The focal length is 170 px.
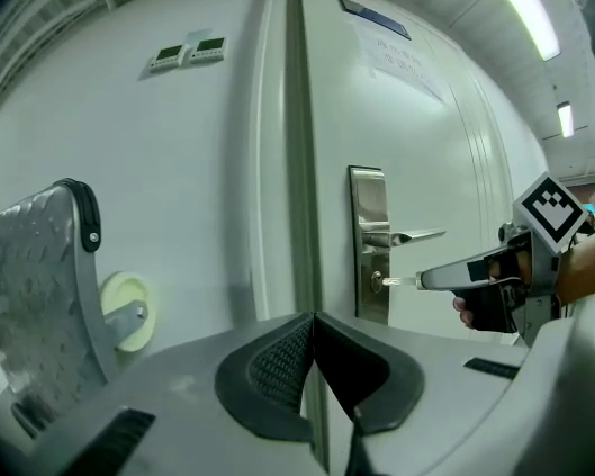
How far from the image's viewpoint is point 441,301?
0.327m

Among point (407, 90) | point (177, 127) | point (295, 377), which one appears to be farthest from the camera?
point (407, 90)

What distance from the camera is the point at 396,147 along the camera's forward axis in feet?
0.950

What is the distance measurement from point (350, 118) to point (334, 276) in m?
0.290

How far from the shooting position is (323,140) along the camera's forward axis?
26.0cm

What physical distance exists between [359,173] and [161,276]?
1.258 feet

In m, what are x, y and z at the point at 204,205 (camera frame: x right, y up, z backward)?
(-0.154, 0.052, -0.261)

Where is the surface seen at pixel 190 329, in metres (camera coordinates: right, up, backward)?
(-0.190, -0.162, -0.259)

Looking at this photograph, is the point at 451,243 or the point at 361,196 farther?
the point at 451,243

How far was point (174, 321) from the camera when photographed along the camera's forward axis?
10.02 inches

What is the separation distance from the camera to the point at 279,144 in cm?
26.1

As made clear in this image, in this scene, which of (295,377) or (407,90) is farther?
(407,90)

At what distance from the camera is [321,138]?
0.850 feet

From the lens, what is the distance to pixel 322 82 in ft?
0.843

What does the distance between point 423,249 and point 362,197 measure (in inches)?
7.33

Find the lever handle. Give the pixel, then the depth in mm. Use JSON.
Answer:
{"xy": [403, 239], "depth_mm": 223}

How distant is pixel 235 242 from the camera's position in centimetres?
26.7

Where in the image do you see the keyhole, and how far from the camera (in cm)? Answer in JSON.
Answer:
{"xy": [373, 277], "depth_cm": 27.3}

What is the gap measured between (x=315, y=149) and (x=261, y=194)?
0.116 meters
